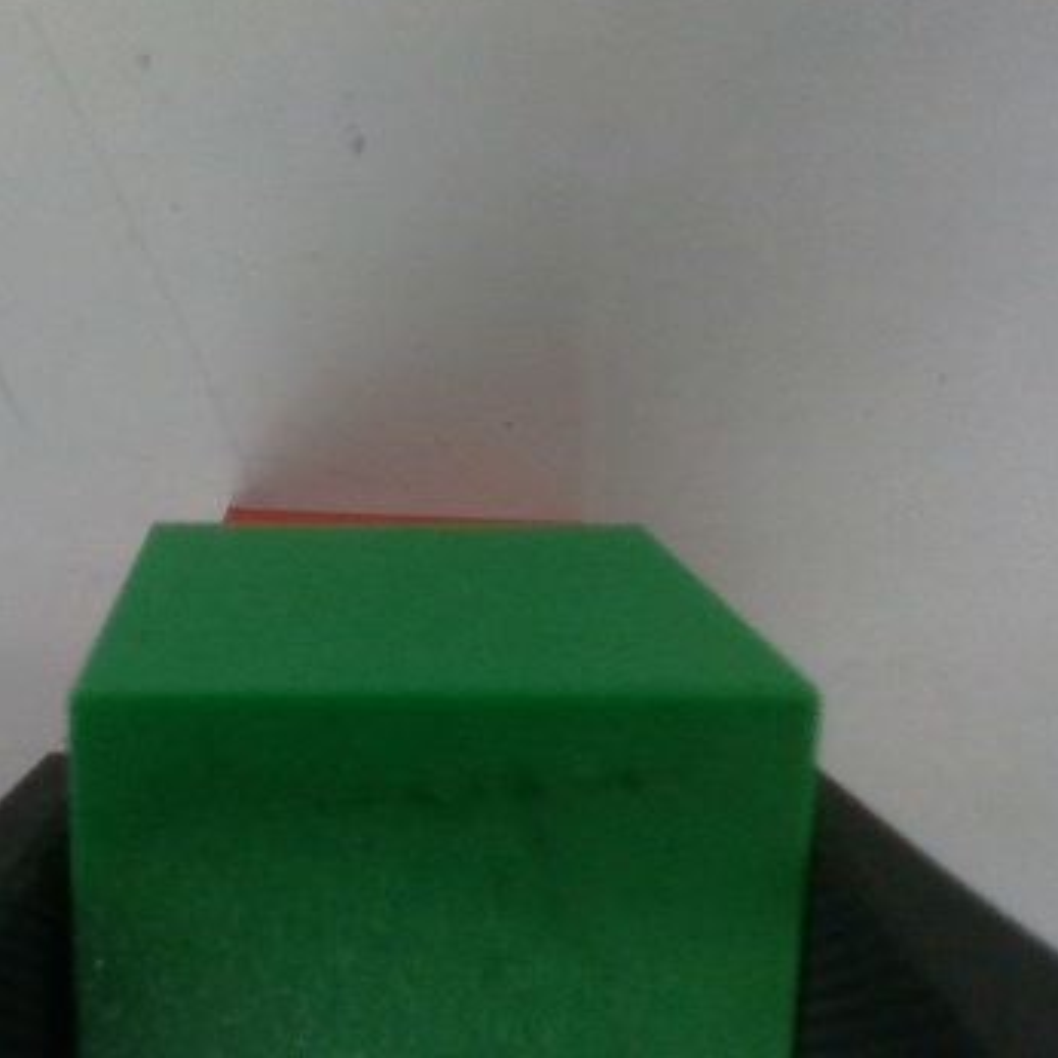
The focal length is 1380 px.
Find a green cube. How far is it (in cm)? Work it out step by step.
Pixel: (441, 735)
Endpoints: (71, 791), (811, 791)
Size in pixels = 811 − 71 = 740 px
True size ≈ 5.1 cm
Distance from the camera = focal length × true size / size in pixels = 1380 × 5.1 / 740 = 9.5 cm
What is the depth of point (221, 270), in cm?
18.1
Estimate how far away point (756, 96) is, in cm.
17.8
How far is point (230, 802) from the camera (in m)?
0.09
